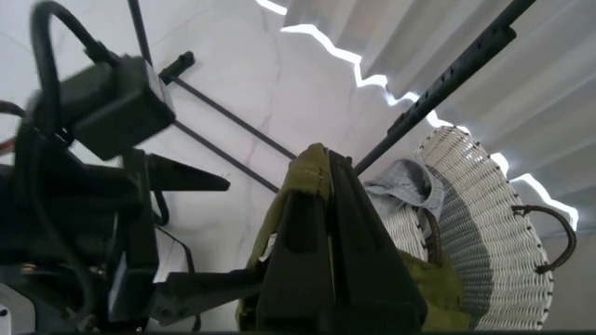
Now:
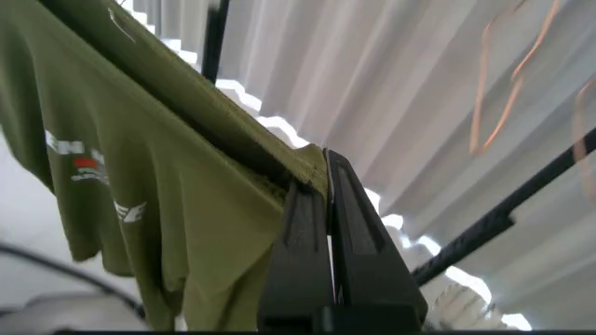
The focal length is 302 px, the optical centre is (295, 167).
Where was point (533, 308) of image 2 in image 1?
[512, 146]
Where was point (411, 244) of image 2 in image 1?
[396, 101]
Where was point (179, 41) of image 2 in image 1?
out of view
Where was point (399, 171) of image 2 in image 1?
[380, 22]
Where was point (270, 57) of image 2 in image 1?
out of view
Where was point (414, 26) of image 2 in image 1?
out of view
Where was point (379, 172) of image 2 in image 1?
[357, 27]
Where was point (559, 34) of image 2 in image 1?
out of view
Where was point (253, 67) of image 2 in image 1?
out of view
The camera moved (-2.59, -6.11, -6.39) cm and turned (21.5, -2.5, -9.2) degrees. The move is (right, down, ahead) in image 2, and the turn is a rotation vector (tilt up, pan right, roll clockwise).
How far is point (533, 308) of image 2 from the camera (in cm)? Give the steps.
Match in image 1: (512, 146)
Lens distortion: small
Corrected for the turn = (512, 146) rotated by (-21.5, 2.5, 9.2) degrees = (540, 304)
Parallax in x = 540 - 533 = 7 px, too small to triangulate
Depth ≈ 117.6 cm
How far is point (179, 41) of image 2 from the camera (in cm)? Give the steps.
Match in image 1: out of view, so can't triangulate
Depth ≈ 187.8 cm
